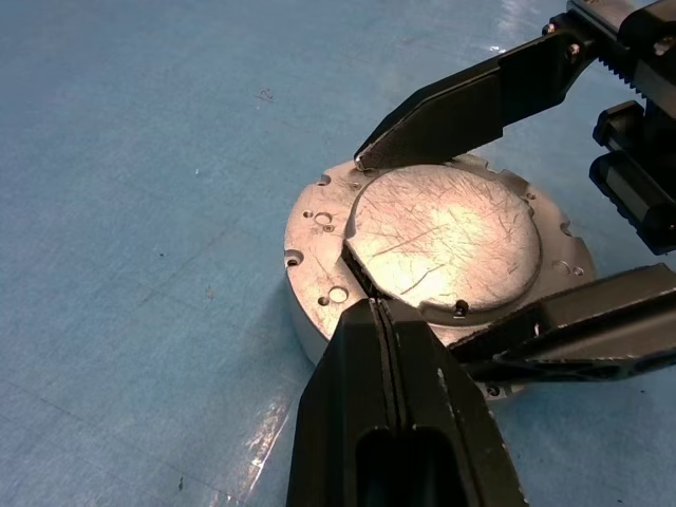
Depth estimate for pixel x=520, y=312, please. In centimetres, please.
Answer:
9.1 centimetres.
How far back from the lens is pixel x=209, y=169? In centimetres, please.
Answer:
18.6 centimetres.
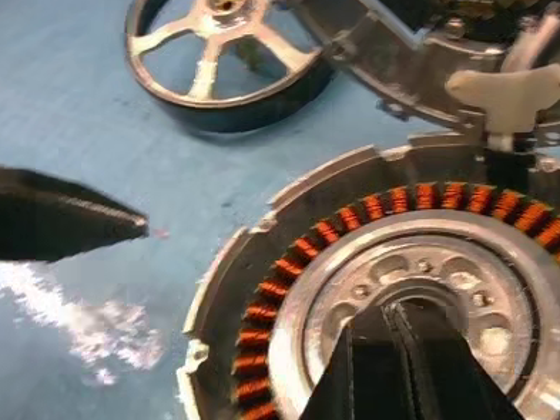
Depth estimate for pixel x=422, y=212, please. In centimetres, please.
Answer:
12.7 centimetres.
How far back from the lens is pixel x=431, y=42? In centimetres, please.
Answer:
11.7 centimetres.
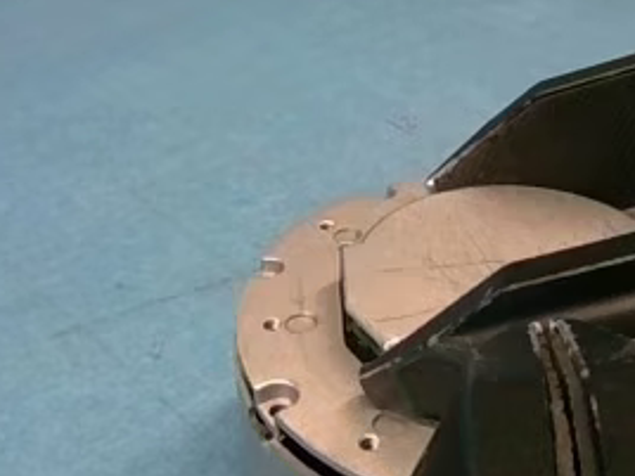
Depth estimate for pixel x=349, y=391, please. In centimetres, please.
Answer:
14.1 centimetres.
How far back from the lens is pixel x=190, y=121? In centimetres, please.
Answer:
30.3 centimetres.
